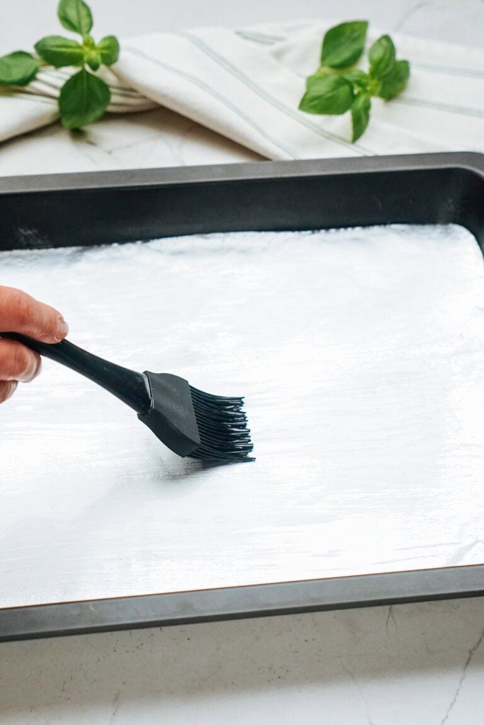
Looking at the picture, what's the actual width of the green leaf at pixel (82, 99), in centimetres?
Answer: I'd put it at 3.7 cm.
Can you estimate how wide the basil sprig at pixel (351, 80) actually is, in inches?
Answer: My estimate is 2.5 in.
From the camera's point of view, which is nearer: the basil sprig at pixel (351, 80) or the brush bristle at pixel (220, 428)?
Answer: The brush bristle, I think.
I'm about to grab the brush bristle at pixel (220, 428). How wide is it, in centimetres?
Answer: I'd put it at 3.7 cm.
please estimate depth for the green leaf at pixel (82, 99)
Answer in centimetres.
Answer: About 73.3 cm from the camera.
